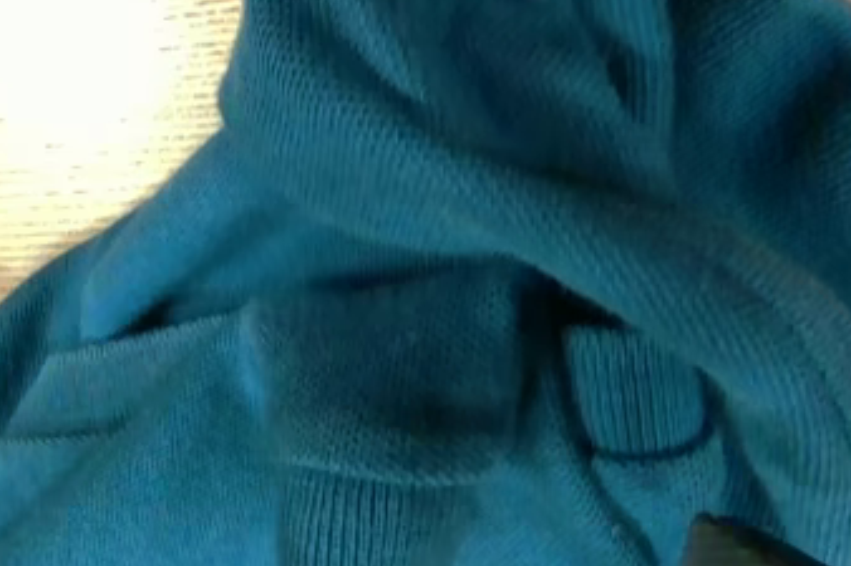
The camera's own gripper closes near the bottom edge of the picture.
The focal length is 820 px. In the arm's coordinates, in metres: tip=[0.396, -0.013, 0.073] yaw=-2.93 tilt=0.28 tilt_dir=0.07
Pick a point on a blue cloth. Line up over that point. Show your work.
Blue cloth: at (310, 464)
Spot straight below the gripper: (389, 381)
Error right in the picture: about -0.010 m
Error up in the picture: about -0.011 m
Picture right, in the arm's axes = (cos(yaw), sin(yaw)) = (cos(-2.93), sin(-2.93)) = (-0.978, -0.210)
Picture up, in the arm's axes = (-sin(yaw), cos(yaw)) = (0.210, -0.978)
Move = error right * picture right + error up * picture up = -0.010 * (-0.978, -0.210) + (-0.011) * (0.210, -0.978) = (0.007, 0.013) m
New position = tip + move = (0.396, -0.013) + (0.007, 0.013) = (0.403, 0.000) m
Length of the move = sqrt(0.007^2 + 0.013^2) = 0.015 m
Already lined up (within 0.02 m)? 0.015 < 0.02, so yes
